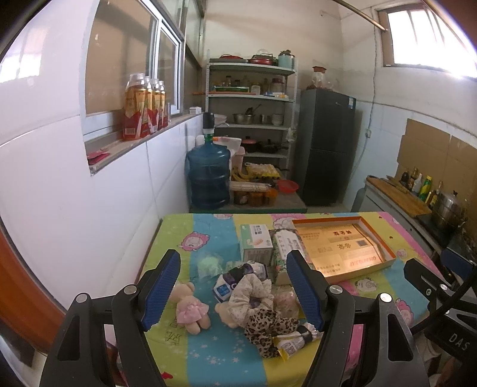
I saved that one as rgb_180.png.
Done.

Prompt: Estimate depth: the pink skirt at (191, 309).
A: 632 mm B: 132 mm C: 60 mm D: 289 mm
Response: D

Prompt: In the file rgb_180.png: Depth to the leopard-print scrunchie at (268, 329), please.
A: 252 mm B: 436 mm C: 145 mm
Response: A

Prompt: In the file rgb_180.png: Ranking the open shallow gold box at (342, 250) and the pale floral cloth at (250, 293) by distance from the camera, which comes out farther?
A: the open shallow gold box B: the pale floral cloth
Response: A

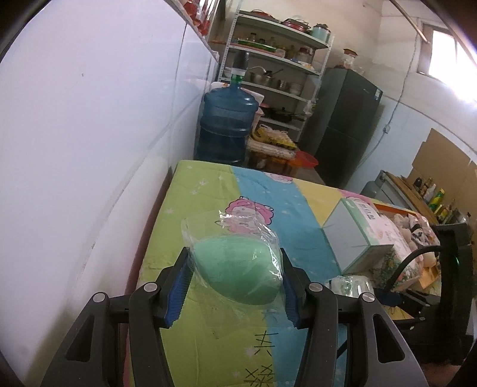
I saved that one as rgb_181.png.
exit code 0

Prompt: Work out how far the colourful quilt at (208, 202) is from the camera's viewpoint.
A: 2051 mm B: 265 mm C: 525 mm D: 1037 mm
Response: B

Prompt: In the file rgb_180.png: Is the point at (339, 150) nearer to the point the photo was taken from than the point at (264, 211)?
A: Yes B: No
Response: B

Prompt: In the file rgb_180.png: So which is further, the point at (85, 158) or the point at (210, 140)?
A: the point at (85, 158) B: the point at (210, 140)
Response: B

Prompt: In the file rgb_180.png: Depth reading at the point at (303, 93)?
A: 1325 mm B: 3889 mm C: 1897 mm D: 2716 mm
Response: C

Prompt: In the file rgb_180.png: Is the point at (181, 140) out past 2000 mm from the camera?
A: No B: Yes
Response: A

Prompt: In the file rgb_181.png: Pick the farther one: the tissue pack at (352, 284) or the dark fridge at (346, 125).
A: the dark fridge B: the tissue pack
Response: A

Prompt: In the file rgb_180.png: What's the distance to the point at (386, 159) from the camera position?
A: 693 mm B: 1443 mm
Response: B

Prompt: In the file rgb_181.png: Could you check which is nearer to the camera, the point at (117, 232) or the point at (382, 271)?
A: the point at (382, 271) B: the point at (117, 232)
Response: B

